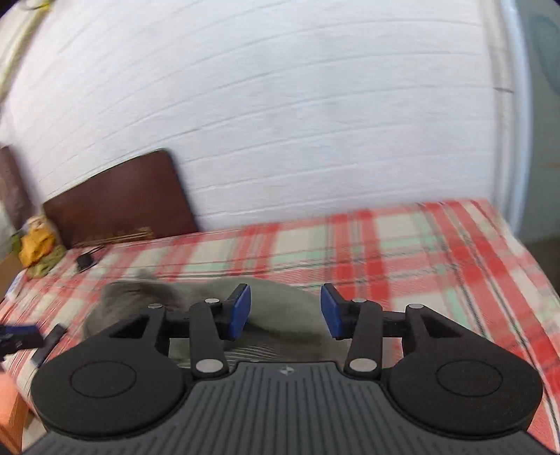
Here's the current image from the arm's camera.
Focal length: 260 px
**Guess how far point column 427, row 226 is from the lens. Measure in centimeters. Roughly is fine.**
About 42 cm.

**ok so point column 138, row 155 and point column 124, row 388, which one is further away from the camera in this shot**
That would be point column 138, row 155.

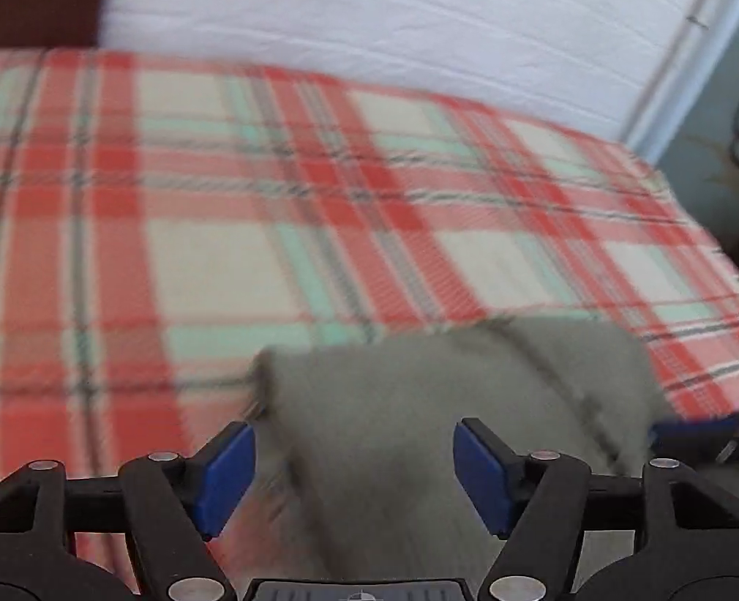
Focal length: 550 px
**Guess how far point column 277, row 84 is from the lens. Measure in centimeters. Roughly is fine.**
About 49 cm.

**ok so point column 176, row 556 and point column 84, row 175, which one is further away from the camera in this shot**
That would be point column 84, row 175.

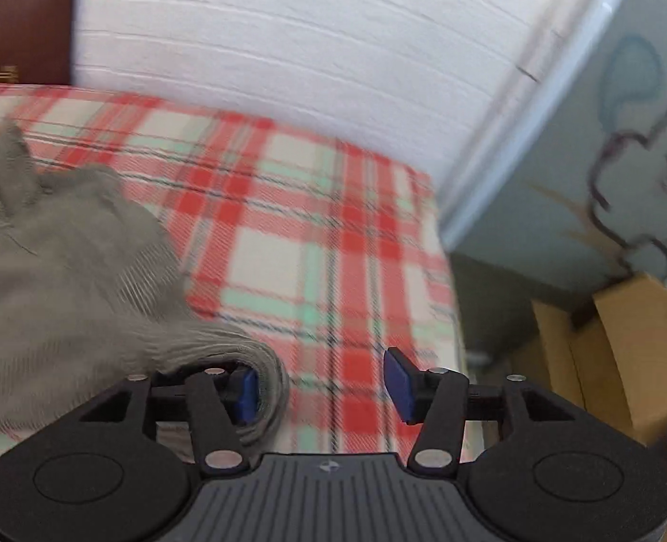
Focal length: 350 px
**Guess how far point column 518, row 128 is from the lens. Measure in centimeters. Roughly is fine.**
About 50 cm.

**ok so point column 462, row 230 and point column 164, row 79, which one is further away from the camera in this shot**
That would be point column 462, row 230.

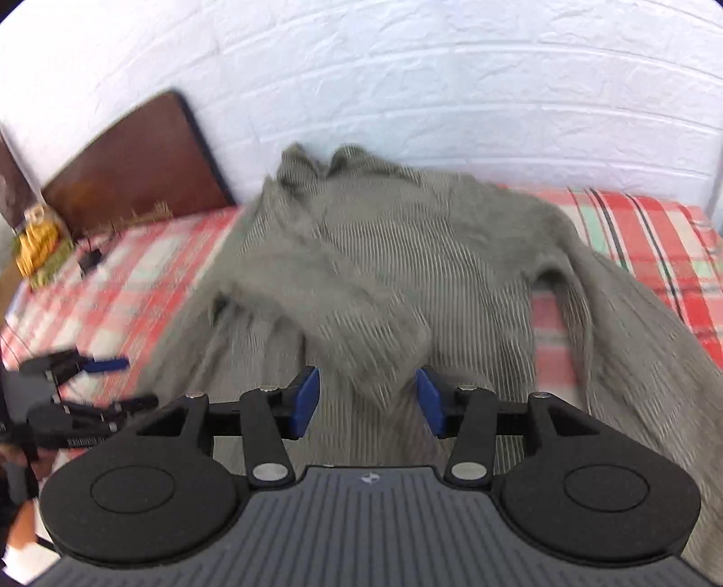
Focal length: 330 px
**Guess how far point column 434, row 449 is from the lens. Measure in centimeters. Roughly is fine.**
About 20 cm.

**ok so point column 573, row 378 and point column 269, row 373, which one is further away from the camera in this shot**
That would be point column 269, row 373.

